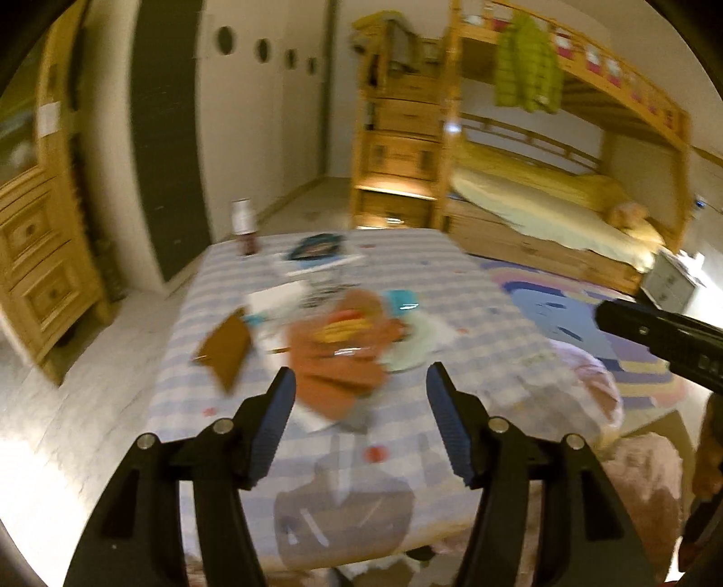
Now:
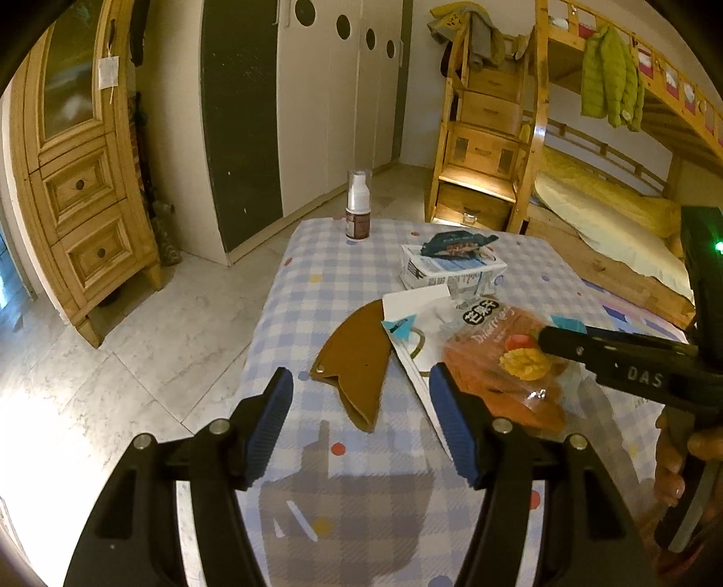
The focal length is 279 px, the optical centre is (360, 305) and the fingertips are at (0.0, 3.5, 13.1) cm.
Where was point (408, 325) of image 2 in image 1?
[262, 316]
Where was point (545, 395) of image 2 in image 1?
[354, 354]
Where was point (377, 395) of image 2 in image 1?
[236, 370]
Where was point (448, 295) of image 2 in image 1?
[301, 289]
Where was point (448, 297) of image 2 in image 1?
[301, 290]
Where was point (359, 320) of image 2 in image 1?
[232, 318]
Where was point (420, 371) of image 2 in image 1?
[270, 350]
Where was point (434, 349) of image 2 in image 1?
[284, 331]
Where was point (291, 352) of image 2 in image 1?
[185, 349]
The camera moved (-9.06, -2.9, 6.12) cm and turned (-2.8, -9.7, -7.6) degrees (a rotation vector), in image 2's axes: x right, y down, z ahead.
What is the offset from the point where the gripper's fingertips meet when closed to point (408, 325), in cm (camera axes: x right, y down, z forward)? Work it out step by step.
Match in image 1: (262, 316)
Lens distortion: small
Without the rotation = (262, 316) rotated by (2.8, 9.7, 7.6) degrees = (313, 293)
Disparity in x = 313 − 408 = -95 px
Pixels from centre = 313 − 360 = -47 px
Depth = (focal length × move right − pixels from centre × move ahead) / disparity = (279 × (-9.06) − (-47) × 6.12) / (-95) = (-2527.74 − (-287.64)) / (-95) = -2240.1 / (-95) = 23.6 cm
Right of the camera = (x − centre x) × depth / focal length = (408 − 360) × 23.6 / 279 = 4.1 cm
Down from the camera = (y − centre y) × depth / focal length = (325 − 305) × 23.6 / 279 = 1.7 cm
Offset = (right, down, depth) − fingertips = (4.1, 1.7, 23.6) − (0.0, 3.5, 13.1) = (4.1, -1.8, 10.5) cm
Between the fingers? no
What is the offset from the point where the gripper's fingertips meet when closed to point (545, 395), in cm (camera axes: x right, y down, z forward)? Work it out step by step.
Match in image 1: (354, 354)
Lens distortion: too large to triangulate
Depth by eye ≈ 14.4 cm
Right of the camera ≈ 11.9 cm
Down from the camera ≈ 5.8 cm
Offset = (right, down, depth) − fingertips = (11.9, 5.8, 14.4) − (0.0, 3.5, 13.1) = (11.9, 2.3, 1.3) cm
Between the fingers? no
